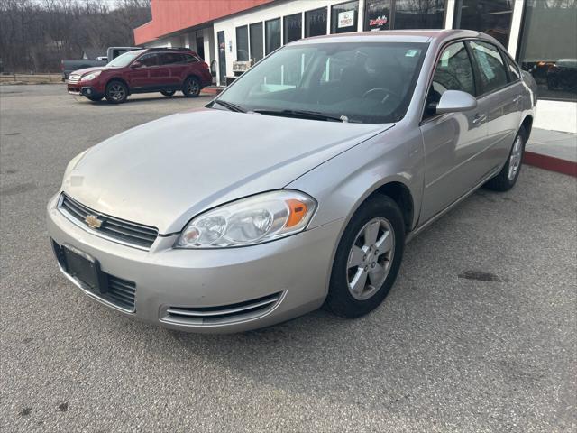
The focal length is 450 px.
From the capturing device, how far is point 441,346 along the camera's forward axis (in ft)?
7.75

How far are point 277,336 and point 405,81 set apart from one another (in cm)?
181

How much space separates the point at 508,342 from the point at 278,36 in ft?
48.3

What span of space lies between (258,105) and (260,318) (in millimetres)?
1726

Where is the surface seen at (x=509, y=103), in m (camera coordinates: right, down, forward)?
(2.06, -1.05, 4.18)

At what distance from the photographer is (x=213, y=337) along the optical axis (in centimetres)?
243

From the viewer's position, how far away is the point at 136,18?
7444 cm

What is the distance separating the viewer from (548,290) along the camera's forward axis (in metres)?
2.91

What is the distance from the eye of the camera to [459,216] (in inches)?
164

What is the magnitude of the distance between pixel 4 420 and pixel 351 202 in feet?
5.92

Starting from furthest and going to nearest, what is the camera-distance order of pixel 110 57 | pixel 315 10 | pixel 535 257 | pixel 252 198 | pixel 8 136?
pixel 110 57 > pixel 315 10 > pixel 8 136 > pixel 535 257 > pixel 252 198

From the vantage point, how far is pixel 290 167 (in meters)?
2.17

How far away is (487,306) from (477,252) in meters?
0.82

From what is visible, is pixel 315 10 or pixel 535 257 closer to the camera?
pixel 535 257

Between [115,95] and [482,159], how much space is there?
43.8 ft

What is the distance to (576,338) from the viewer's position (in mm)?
2426

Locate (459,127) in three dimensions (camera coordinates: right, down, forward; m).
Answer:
(1.22, -0.64, 3.22)

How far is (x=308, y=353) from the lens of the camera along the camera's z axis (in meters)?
2.32

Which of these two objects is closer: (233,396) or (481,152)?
(233,396)

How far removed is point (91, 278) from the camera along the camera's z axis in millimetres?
2178

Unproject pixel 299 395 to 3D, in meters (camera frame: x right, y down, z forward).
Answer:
(0.05, 0.81, 2.04)

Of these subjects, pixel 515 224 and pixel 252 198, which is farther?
pixel 515 224

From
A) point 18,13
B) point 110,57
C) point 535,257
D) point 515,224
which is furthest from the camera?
point 18,13
